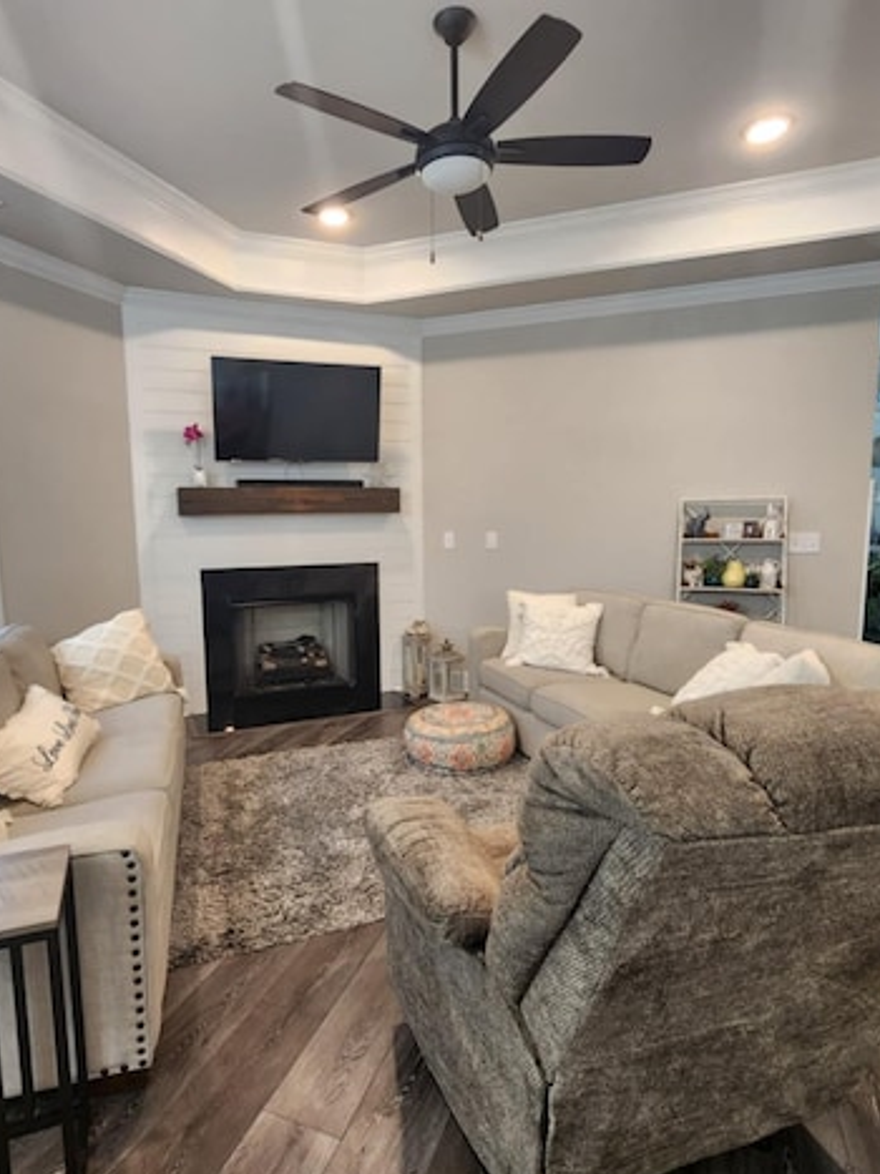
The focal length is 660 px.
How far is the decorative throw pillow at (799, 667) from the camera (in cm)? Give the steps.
Opposite edges: (766, 676), (830, 677)
True size ≈ 23.4 cm
Size in the image = √((830 - 766)² + (677 - 676)²) = 64 px
Distance from the camera = focal length × true size / size in the image = 660 × 23.4 / 64 = 241.3 cm
